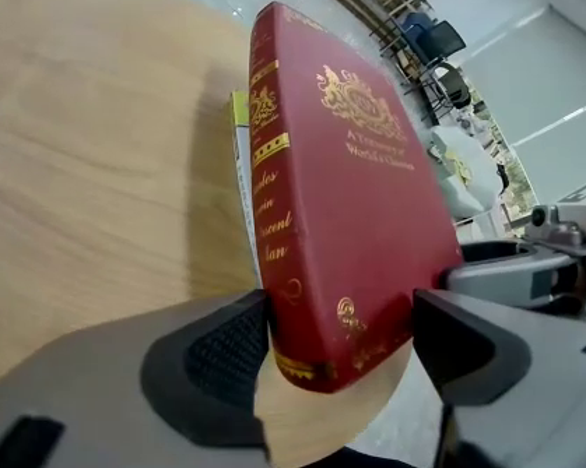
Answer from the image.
Who is nearer to the camera, the point at (333, 23) or the point at (279, 245)? Reply in plain English. Of the point at (333, 23) and the point at (279, 245), the camera is closer to the point at (279, 245).
how far away is the point at (462, 60) from the camera in this shot
Answer in centimeters. Reply in plain English. In this image, the depth of the point at (462, 60) is roughly 171.9 cm.
Let me know the depth of the point at (399, 199). Answer in centimeters. Reply in plain English. From the look of it, the point at (399, 199) is 10.8 cm from the camera.
